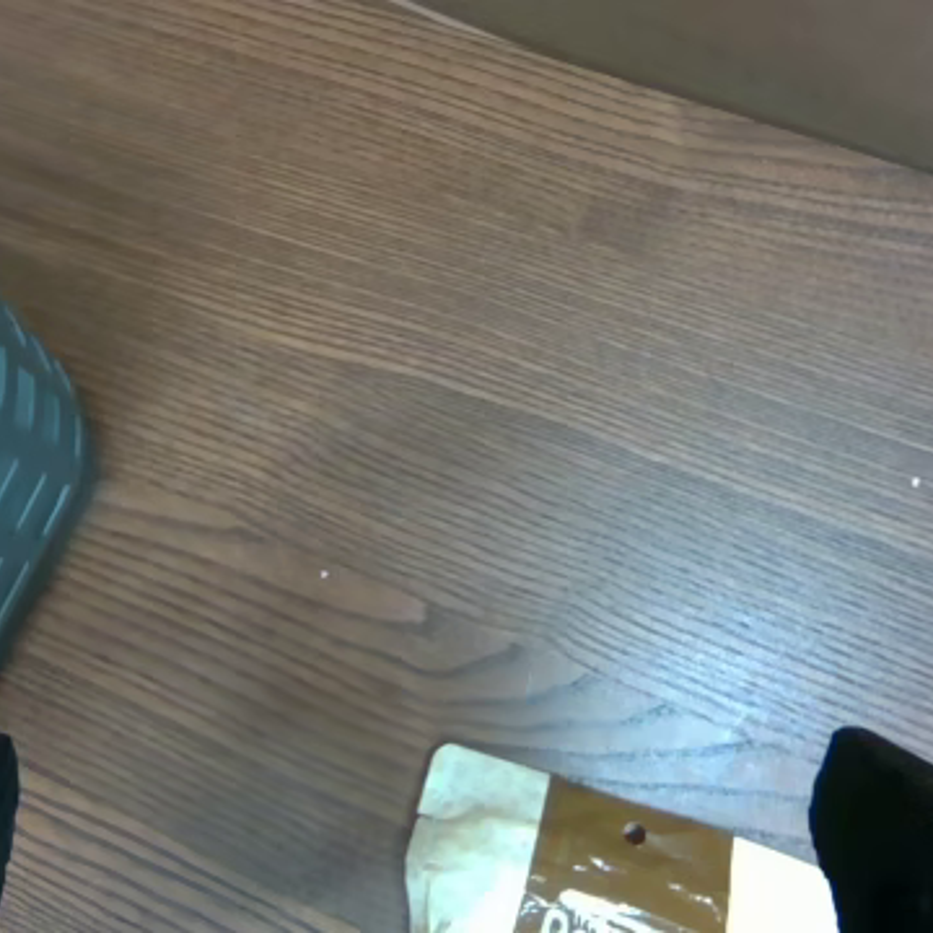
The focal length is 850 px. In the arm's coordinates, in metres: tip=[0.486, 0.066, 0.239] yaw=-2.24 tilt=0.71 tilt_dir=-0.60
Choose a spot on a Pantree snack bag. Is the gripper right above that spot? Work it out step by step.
Pantree snack bag: pixel (542, 856)
Spot straight below the gripper: (434, 706)
Offset right in the picture ≈ 0.038 m
Offset up in the picture ≈ -0.050 m
Picture right, in the arm's axes = (cos(yaw), sin(yaw)) = (cos(-2.24), sin(-2.24)) = (-0.620, -0.784)
Picture up, in the arm's axes = (-sin(yaw), cos(yaw)) = (0.784, -0.620)
Move = offset right × picture right + offset up × picture up = 0.038 × (-0.620, -0.784) + (-0.050) × (0.784, -0.620) = (-0.063, 0.001) m
Target = tip + move = (0.486, 0.066) + (-0.063, 0.001) = (0.423, 0.067) m
Length of the move = √((-0.063)² + 0.001²) = 0.063 m
Lined up (within 0.02 m)? 0.063 ≥ 0.02, so no
